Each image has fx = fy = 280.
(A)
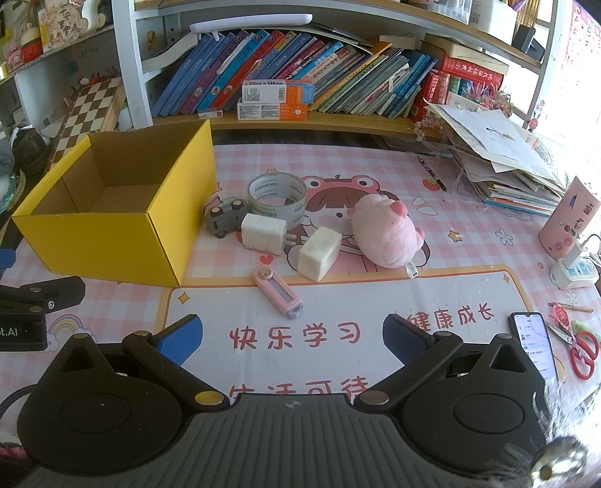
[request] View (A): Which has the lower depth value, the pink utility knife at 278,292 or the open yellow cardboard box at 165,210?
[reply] The open yellow cardboard box
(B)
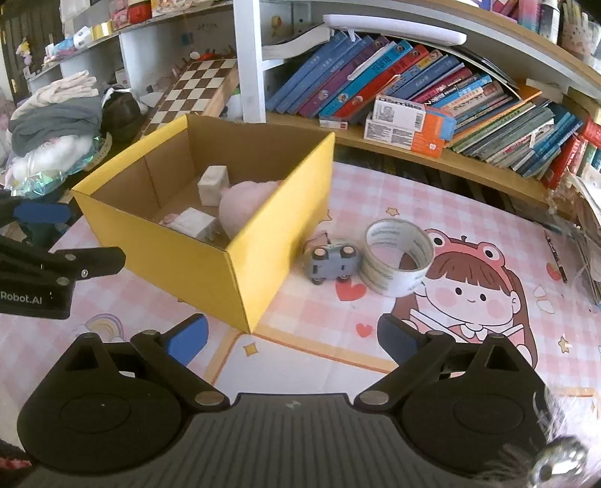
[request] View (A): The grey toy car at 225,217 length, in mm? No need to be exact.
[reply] 63 mm
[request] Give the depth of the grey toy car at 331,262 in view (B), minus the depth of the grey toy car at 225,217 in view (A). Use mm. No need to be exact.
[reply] -69 mm
